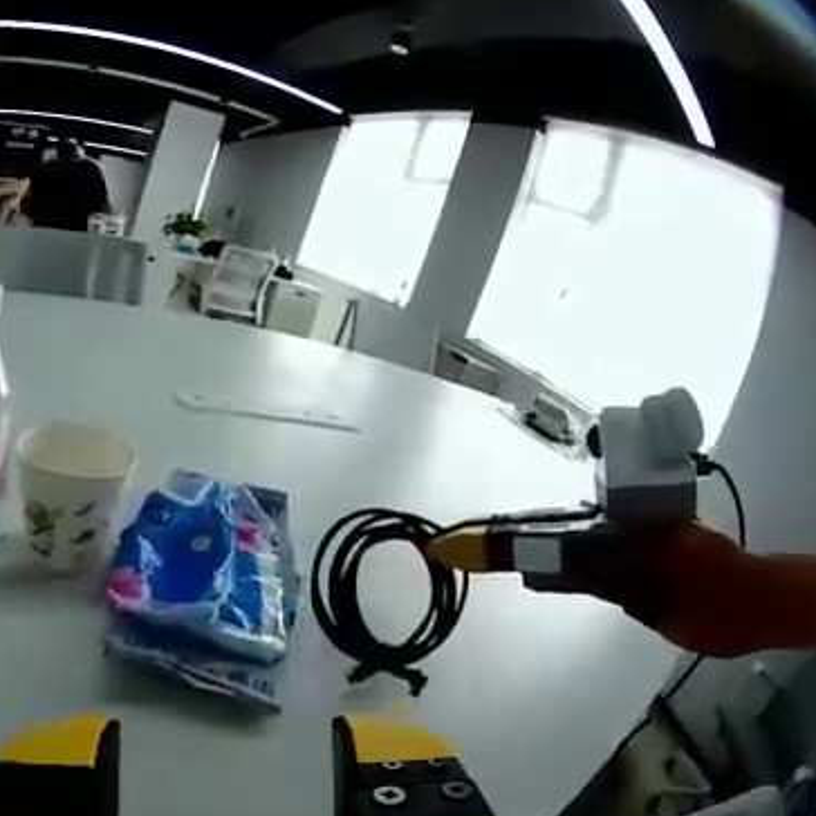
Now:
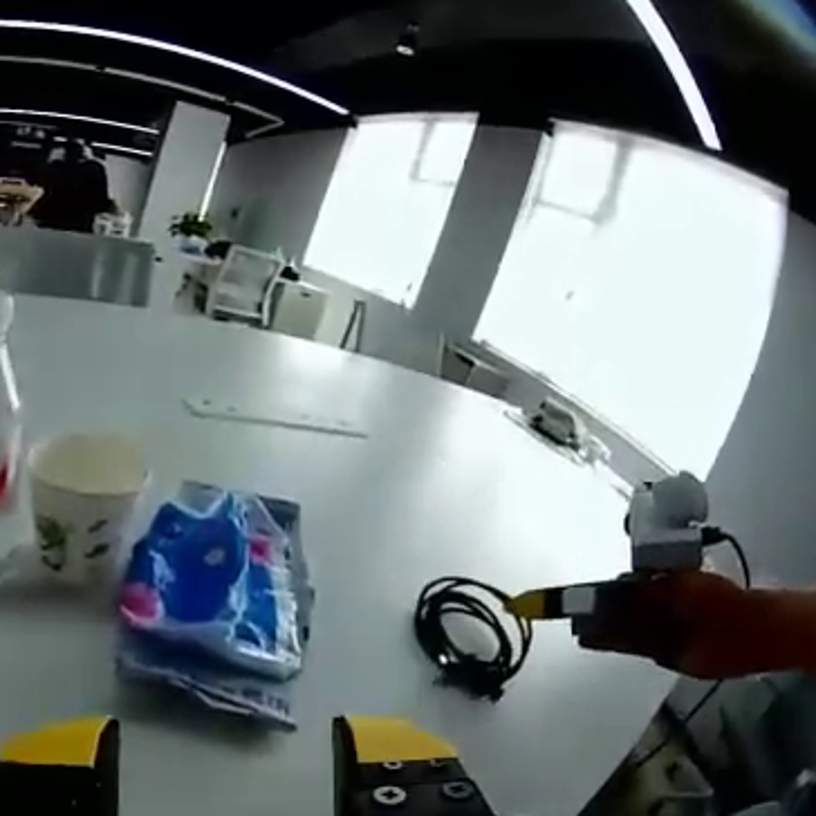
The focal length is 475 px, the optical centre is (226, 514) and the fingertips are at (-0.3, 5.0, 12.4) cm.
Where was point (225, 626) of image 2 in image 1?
[210, 607]
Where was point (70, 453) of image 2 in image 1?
[58, 439]
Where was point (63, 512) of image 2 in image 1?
[51, 496]
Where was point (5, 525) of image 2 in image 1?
out of view
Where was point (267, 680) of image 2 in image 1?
[253, 663]
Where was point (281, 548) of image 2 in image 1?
[267, 535]
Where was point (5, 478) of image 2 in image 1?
out of view
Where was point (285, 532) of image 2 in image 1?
[272, 520]
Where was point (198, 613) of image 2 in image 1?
[184, 595]
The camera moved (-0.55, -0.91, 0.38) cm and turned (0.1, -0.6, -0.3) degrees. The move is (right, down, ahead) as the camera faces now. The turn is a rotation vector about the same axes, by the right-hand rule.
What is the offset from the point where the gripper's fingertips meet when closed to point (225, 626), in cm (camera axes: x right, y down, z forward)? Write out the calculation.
Match in image 1: (210, 607)
Lens distortion: too large to triangulate
Estimated depth ~ 23.9 cm
Right of the camera ~ -0.1 cm
Down from the camera ~ 5.8 cm
Offset = (right, down, depth) - fingertips = (-0.1, 5.8, 23.9) - (-0.3, 5.0, 12.4) = (0.2, 0.8, 11.5) cm
Is that point where the fingertips would close? no
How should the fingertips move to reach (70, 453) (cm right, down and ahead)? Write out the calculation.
Match in image 1: (58, 439)
Lens distortion: too large to triangulate
Estimated depth ~ 28.4 cm
Right of the camera ~ -9.8 cm
Down from the camera ~ -3.8 cm
Offset = (right, down, depth) - fingertips = (-9.8, -3.8, 28.4) - (-0.3, 5.0, 12.4) = (-9.5, -8.8, 16.0) cm
Is that point where the fingertips would close? no
